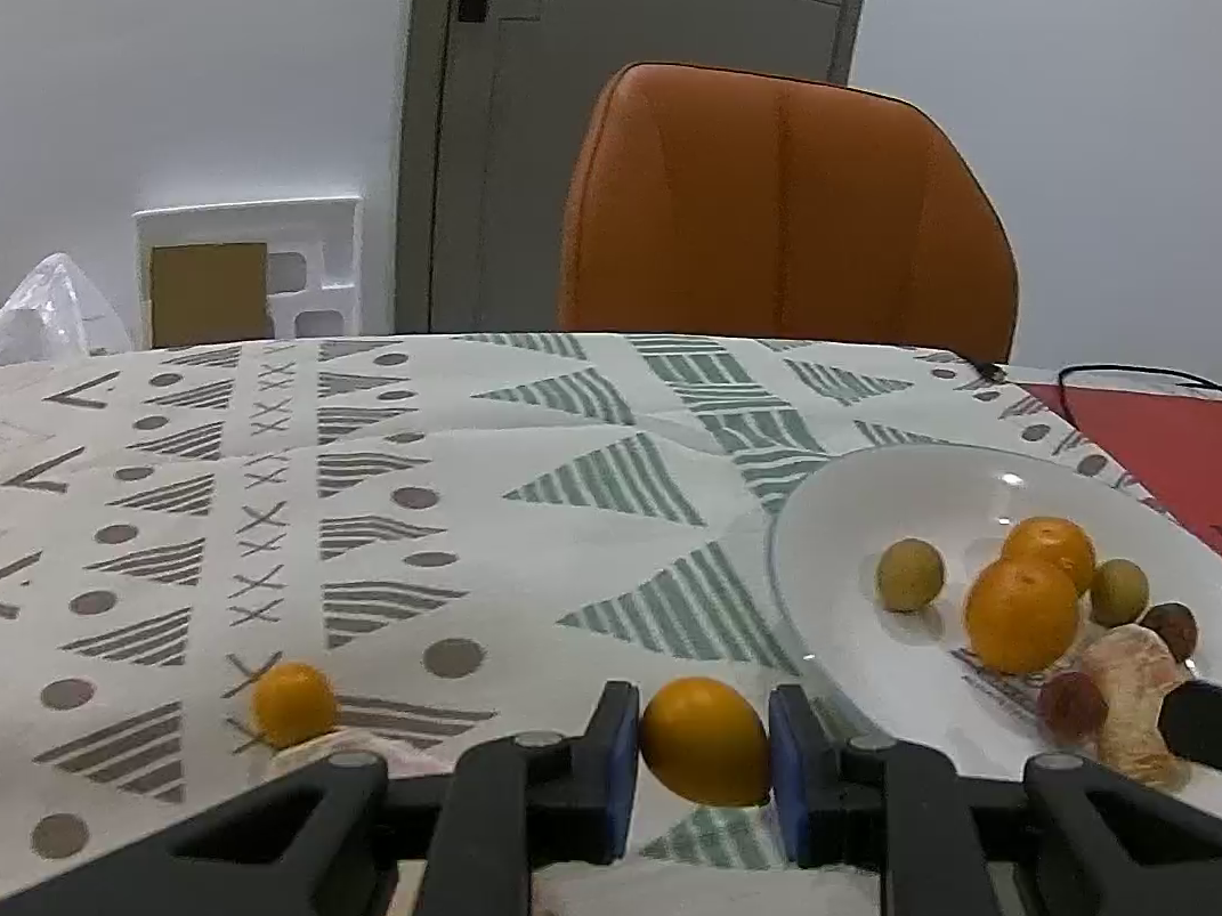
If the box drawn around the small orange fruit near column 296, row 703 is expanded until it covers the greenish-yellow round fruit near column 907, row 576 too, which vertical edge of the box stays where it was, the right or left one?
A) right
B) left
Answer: B
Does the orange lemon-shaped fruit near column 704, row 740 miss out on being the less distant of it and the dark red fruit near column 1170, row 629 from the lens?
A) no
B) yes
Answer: A
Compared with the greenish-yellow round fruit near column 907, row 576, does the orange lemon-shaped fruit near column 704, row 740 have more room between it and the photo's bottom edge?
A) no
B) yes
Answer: A
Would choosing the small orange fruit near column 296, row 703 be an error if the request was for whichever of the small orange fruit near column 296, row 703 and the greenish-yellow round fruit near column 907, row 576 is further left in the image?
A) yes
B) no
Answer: B
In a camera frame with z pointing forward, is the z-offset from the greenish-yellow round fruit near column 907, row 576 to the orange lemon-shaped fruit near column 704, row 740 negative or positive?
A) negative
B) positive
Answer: A
